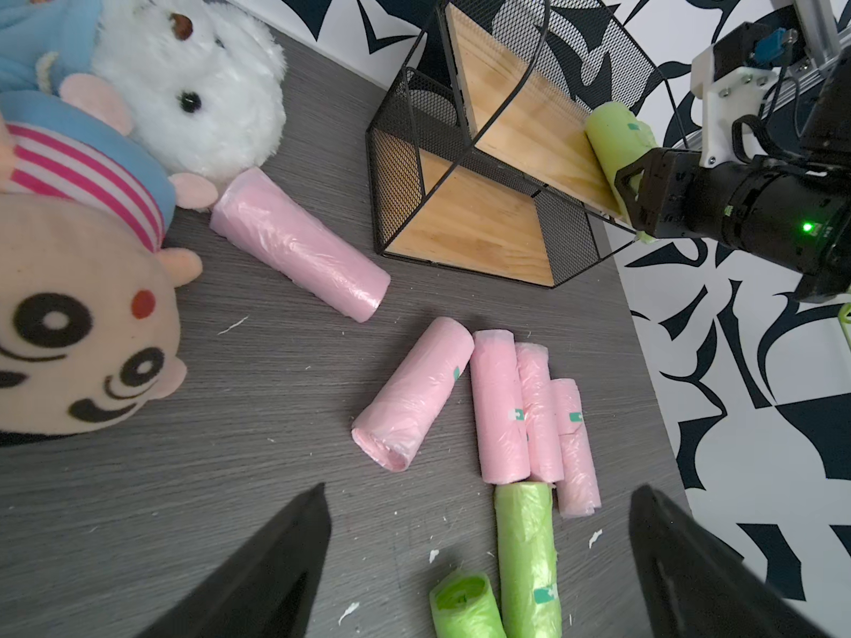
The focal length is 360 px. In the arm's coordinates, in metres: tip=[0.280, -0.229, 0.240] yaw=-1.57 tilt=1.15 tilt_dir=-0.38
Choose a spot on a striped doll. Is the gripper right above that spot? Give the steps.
Striped doll: pixel (60, 311)
Where the gripper would land: (262, 531)
Offset right in the image ≈ -0.120 m
Offset up in the image ≈ 0.071 m
Image right, in the arm's axes = (cos(yaw), sin(yaw)) = (cos(-1.57), sin(-1.57)) = (0.001, -1.000)
Image up, in the arm's axes = (-sin(yaw), cos(yaw)) = (1.000, 0.001)
Move = offset right × image right + offset up × image up = -0.120 × (0.001, -1.000) + 0.071 × (1.000, 0.001) = (0.071, 0.120) m
New position = tip + move = (0.280, -0.229) + (0.071, 0.120) = (0.351, -0.109) m
Length of the move = √(0.071² + 0.120²) = 0.139 m
Lined up (within 0.02 m)? 0.139 ≥ 0.02, so no
